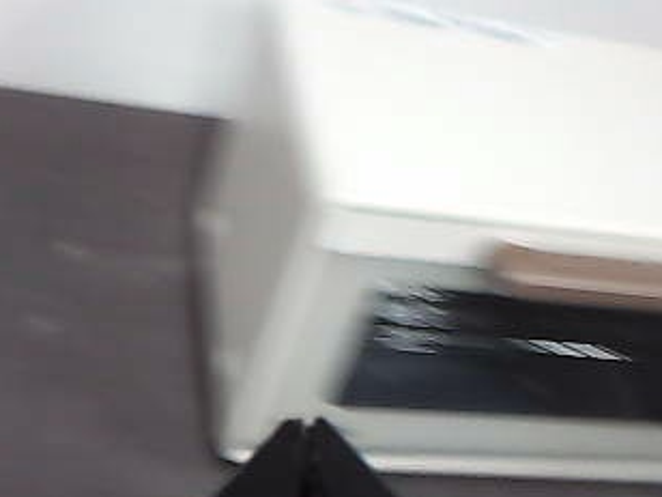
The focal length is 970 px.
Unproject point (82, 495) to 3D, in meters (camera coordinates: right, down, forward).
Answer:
(-0.125, 0.124, 0.487)

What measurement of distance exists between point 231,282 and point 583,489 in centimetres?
25.0

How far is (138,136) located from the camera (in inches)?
29.27

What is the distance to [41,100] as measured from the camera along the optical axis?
2.452 feet

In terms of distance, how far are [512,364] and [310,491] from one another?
39.6 cm

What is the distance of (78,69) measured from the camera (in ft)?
2.476

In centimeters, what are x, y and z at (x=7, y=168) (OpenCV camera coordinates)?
(-22.3, -5.5, 67.0)

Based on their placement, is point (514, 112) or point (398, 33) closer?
point (514, 112)

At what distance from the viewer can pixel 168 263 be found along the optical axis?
25.20 inches

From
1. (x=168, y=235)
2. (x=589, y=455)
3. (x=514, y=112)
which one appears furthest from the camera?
(x=168, y=235)

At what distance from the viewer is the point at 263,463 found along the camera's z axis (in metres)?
0.114

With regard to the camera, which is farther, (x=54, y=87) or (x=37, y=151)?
(x=54, y=87)

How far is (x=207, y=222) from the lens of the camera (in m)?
0.605

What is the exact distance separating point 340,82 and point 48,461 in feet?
0.796

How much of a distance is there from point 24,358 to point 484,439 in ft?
0.851

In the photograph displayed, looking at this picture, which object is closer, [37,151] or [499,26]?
[499,26]

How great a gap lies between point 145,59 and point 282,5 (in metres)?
0.275

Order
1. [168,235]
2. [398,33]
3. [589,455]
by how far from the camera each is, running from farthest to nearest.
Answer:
[168,235], [589,455], [398,33]

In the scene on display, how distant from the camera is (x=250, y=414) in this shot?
1.570 feet

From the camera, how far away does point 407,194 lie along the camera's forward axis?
0.407m

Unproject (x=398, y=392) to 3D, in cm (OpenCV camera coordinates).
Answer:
(3.4, 7.2, 48.9)

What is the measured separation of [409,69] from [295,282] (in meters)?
0.140

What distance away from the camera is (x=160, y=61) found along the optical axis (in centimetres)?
76.4
